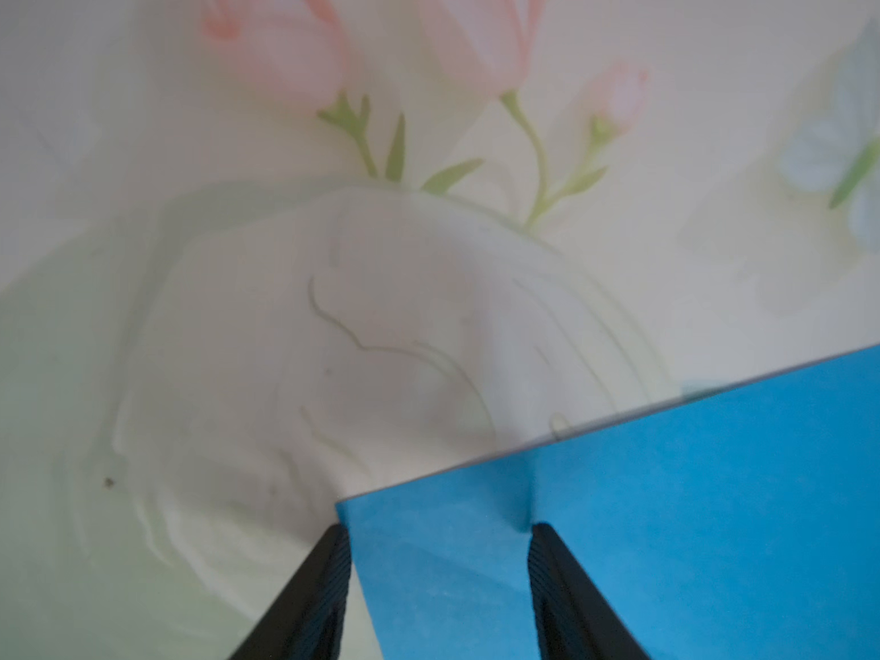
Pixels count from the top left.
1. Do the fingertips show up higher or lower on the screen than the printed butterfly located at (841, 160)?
In the photo, the fingertips appear lower than the printed butterfly located at (841, 160).
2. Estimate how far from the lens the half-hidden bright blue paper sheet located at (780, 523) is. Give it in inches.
Estimated at 4.2 inches.
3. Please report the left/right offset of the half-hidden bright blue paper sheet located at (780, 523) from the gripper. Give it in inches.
Close to 3.7 inches to the right.
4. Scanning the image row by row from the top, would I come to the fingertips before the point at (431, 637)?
Yes.
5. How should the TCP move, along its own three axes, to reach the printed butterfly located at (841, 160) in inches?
3.5 inches to the right, 3.2 inches up and 1.1 inches forward, gripper frame.
